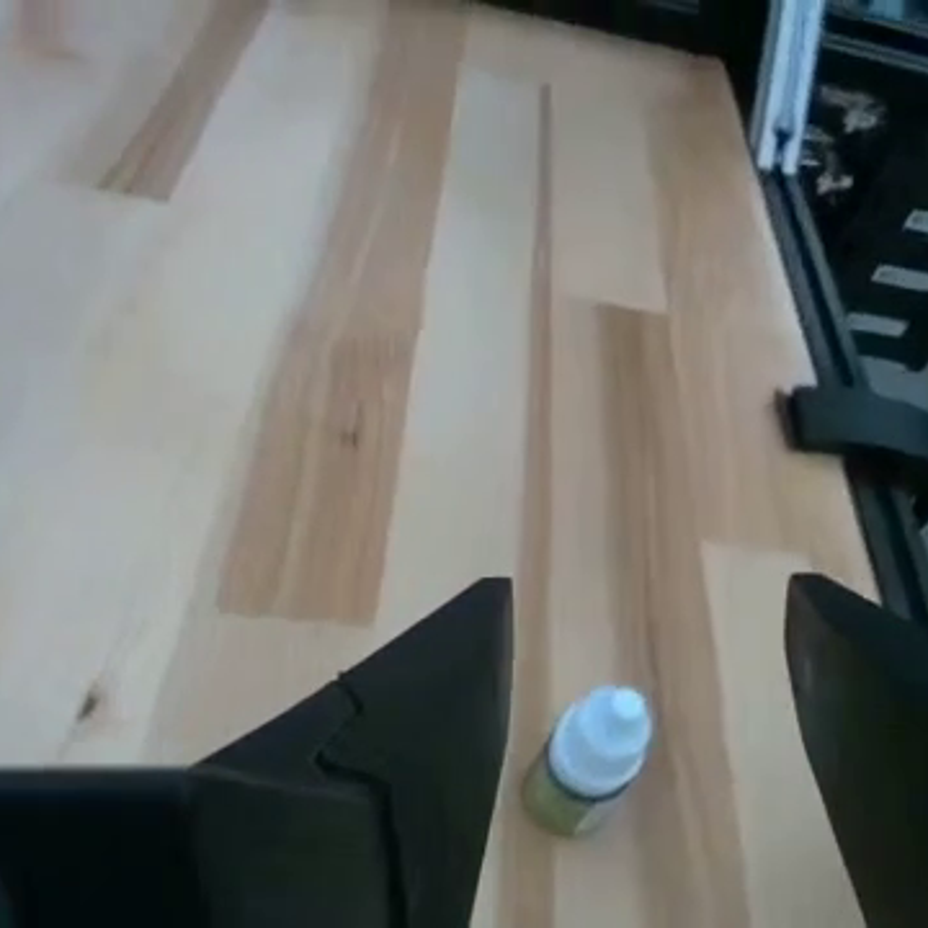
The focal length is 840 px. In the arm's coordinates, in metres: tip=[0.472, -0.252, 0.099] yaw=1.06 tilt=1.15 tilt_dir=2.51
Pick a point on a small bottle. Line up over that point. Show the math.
Small bottle: at (589, 764)
Where the gripper would land: (513, 871)
Offset right in the image ≈ 0.007 m
Offset up in the image ≈ 0.008 m
Image right, in the arm's axes = (cos(yaw), sin(yaw)) = (cos(1.06), sin(1.06)) = (0.489, 0.872)
Image up, in the arm's axes = (-sin(yaw), cos(yaw)) = (-0.872, 0.489)
Move = offset right × image right + offset up × image up = 0.007 × (0.489, 0.872) + 0.008 × (-0.872, 0.489) = (-0.004, 0.010) m
New position = tip + move = (0.472, -0.252) + (-0.004, 0.010) = (0.468, -0.242) m
Length of the move = √((-0.004)² + 0.010²) = 0.011 m
Lined up before moving (within 0.02 m)? 0.011 < 0.02, so yes
